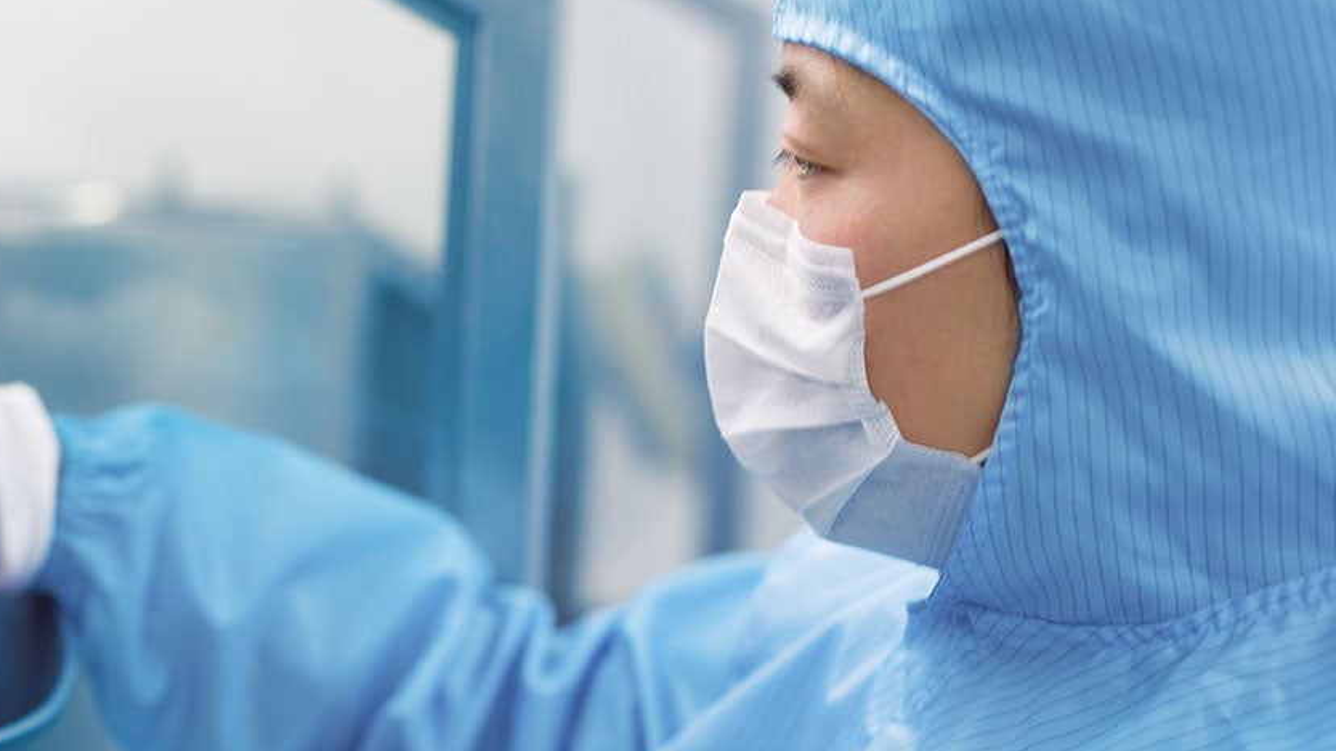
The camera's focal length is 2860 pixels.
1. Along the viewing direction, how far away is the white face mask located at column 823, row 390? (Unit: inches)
Around 41.5 inches.
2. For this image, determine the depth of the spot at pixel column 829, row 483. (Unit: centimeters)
Around 106.9 centimeters.
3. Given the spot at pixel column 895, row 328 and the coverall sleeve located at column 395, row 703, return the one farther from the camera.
The coverall sleeve located at column 395, row 703.
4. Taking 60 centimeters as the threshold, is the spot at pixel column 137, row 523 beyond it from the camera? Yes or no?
Yes.
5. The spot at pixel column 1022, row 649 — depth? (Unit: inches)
Around 41.8 inches.
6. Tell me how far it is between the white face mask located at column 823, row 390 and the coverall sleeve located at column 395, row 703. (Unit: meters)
Around 0.265 meters.
